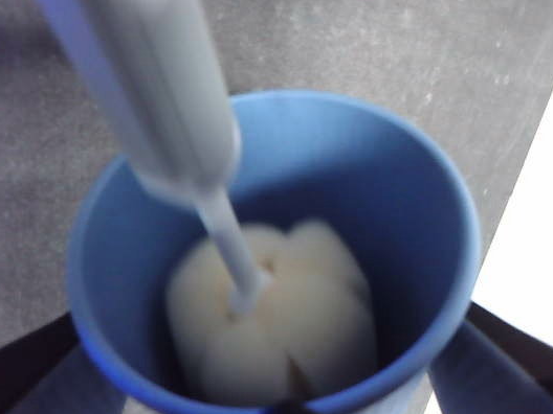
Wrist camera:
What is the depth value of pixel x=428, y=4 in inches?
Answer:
Around 11.8 inches.
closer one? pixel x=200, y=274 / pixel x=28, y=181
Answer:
It looks like pixel x=200, y=274 is nearer.
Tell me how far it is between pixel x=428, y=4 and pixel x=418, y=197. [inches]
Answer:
They're about 9.5 inches apart.
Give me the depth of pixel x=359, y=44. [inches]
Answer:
10.3 inches, roughly.
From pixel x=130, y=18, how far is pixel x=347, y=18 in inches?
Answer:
Close to 7.6 inches.
